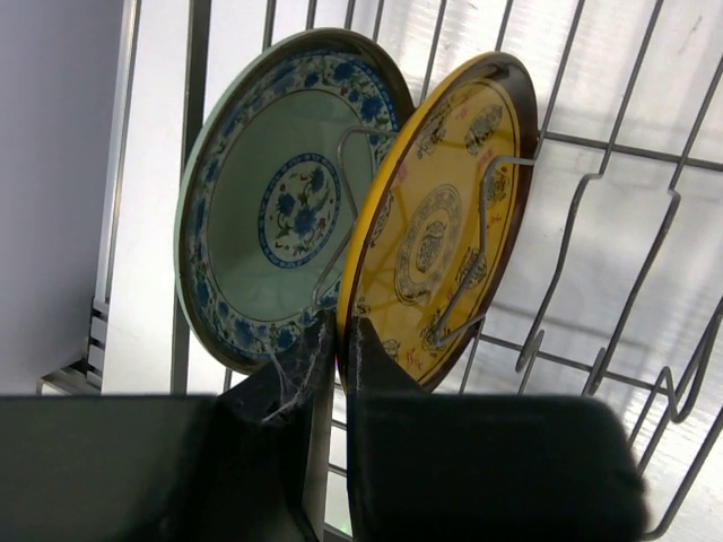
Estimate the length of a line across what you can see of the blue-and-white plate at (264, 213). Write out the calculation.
True size ≈ 12.8 cm
Opposite edges: (201, 340), (349, 31)
Size in pixels = √((349 − 201)² + (340 − 31)²) = 343 px
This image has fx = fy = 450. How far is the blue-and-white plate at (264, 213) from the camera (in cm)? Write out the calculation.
Depth = focal length × true size / size in pixels = 450 × 12.8 / 343 = 16.8 cm
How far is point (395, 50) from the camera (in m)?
0.242
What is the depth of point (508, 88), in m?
0.179
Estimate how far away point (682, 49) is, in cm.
20.4
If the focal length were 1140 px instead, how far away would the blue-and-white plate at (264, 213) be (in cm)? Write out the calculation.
Depth = focal length × true size / size in pixels = 1140 × 12.8 / 343 = 42.5 cm
